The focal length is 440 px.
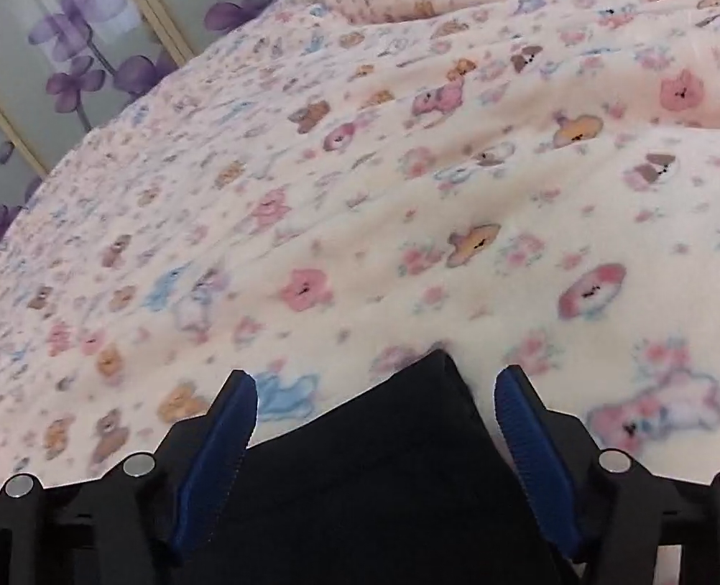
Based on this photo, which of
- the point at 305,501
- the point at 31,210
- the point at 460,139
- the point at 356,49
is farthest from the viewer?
the point at 31,210

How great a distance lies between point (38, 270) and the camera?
1.859 ft

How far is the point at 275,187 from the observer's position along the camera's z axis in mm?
304

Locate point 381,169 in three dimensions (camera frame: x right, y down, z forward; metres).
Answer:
(0.012, -0.070, 0.248)

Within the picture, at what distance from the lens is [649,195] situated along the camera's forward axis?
148mm

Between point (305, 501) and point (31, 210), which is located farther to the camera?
point (31, 210)

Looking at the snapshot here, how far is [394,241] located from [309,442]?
0.101 metres

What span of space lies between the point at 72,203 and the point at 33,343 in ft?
1.440

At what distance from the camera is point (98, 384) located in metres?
0.261

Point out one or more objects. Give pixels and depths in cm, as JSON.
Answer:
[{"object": "leg", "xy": [413, 440], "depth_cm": 14.1}]

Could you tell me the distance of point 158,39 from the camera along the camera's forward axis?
148.7 cm

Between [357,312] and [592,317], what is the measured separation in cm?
10.2

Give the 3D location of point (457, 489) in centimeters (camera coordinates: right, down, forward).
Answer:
(2.9, 6.1, 12.5)

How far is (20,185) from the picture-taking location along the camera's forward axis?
1607 millimetres

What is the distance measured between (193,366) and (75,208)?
617 mm

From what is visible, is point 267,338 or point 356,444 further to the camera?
point 267,338

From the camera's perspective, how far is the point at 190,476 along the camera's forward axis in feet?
0.249

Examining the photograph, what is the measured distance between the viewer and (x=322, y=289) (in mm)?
219
